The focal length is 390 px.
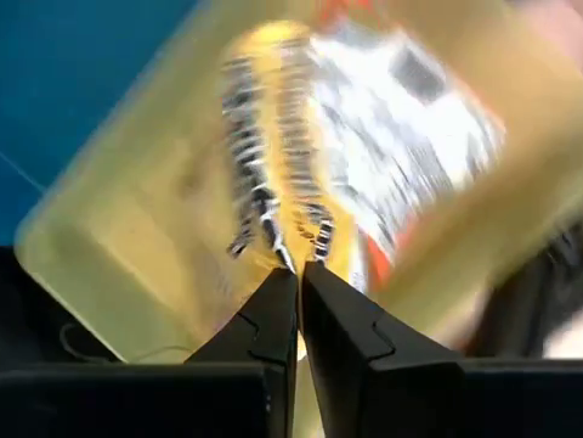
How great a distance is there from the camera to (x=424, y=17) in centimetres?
21.0

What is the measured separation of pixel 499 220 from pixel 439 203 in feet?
0.101

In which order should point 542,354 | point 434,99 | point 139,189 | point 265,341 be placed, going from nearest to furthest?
1. point 265,341
2. point 542,354
3. point 434,99
4. point 139,189

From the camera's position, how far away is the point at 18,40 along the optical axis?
26.5 cm

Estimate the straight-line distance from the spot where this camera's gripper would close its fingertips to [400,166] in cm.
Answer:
11.9

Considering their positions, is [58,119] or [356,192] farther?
[58,119]

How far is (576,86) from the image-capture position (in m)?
0.183

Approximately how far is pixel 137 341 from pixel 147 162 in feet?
0.372

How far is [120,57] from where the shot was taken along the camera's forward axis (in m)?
0.263

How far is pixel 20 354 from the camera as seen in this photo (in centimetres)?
29.2

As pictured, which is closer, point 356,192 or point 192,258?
point 356,192

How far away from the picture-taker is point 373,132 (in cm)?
20.4

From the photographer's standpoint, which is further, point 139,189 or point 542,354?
point 139,189

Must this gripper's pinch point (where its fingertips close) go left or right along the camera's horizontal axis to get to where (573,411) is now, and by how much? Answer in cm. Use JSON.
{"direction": "right", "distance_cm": 2.2}

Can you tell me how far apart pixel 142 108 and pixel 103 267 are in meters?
0.111

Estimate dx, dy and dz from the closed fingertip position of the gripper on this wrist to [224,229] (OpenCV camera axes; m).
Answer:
(-0.049, -0.011, 0.150)

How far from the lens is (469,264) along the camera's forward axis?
0.707 ft

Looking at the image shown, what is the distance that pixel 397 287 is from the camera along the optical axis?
250 mm

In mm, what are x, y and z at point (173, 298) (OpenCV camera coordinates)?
(-81, 54, 267)

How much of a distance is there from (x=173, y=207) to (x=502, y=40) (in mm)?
209

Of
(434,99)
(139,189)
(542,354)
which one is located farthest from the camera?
(139,189)

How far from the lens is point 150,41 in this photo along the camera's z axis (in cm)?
25.9

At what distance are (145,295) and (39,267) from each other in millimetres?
66

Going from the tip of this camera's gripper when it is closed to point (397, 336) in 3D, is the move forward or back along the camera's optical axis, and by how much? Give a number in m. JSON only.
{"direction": "back", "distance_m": 0.044}

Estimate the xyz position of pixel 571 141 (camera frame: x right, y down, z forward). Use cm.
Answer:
(13.8, -3.8, 20.0)

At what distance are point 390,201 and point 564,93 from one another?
93 millimetres

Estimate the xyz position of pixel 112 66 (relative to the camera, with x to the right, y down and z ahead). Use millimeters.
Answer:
(-124, -105, 264)
